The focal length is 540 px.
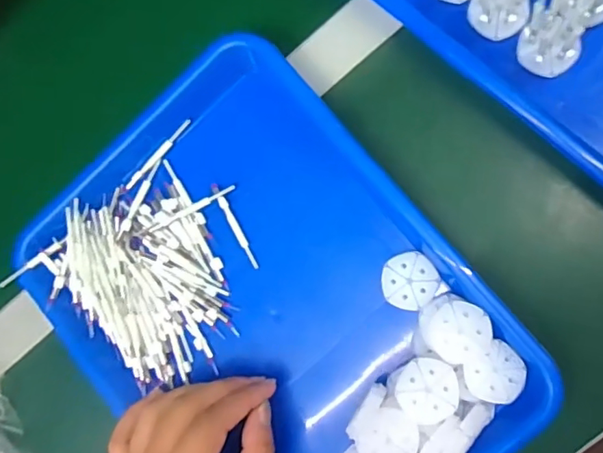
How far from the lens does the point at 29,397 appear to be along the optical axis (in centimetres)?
44.3

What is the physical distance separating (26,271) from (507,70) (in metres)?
0.363

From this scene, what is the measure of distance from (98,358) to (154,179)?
0.441 ft

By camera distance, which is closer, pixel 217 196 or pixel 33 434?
pixel 217 196

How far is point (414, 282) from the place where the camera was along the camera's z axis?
35.2 cm

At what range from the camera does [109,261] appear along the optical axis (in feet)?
1.336

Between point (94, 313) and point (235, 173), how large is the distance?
14.1cm

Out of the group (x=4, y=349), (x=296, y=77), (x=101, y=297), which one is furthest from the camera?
(x=4, y=349)

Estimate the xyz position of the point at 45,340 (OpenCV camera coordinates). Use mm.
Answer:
(-194, 88, 449)

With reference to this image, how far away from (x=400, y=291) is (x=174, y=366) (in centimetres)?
17.2

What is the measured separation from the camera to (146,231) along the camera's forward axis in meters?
0.406

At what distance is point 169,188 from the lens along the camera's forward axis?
411 mm

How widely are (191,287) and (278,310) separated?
6.6 centimetres

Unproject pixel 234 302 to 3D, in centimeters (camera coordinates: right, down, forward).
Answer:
(-4.6, 5.4, 39.4)

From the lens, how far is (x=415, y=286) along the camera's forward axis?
1.154 ft

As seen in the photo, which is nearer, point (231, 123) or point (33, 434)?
point (231, 123)

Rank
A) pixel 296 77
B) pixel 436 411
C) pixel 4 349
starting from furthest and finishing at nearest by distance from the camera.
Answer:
pixel 4 349 → pixel 296 77 → pixel 436 411

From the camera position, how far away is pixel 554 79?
1.101ft

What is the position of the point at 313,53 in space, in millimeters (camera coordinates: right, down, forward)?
(10, -124, 388)

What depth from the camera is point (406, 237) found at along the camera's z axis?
353mm

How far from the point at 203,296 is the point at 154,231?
5.9cm

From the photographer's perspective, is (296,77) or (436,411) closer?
(436,411)

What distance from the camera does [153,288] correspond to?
404 mm
